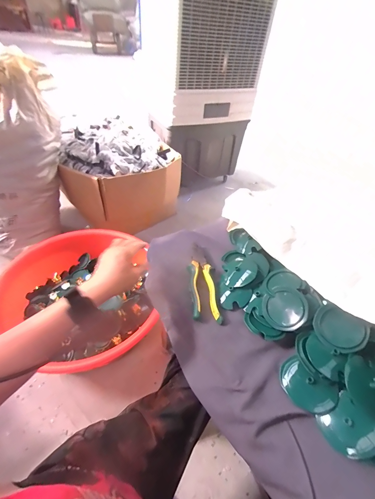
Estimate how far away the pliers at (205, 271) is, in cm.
52.4
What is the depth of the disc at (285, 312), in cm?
44.1
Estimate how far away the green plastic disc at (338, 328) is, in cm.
39.8
